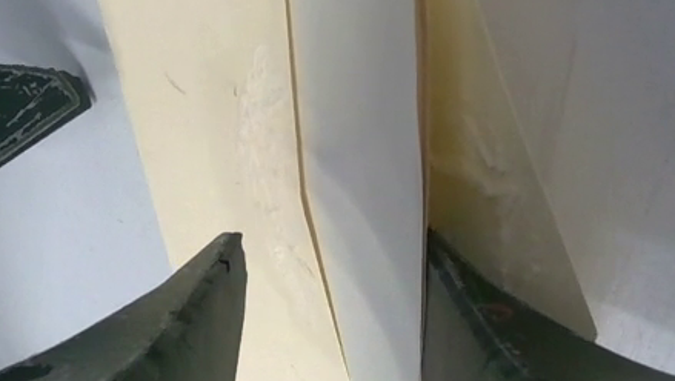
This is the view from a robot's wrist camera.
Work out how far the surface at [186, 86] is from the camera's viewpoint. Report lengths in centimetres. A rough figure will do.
19 cm
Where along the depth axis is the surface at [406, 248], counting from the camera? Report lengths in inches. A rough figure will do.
6 in
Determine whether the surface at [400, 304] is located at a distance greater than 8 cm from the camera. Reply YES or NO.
YES
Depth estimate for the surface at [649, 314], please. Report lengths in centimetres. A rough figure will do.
13 cm
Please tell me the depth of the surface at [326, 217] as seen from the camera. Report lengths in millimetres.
167 mm
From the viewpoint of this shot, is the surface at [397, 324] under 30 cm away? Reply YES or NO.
YES
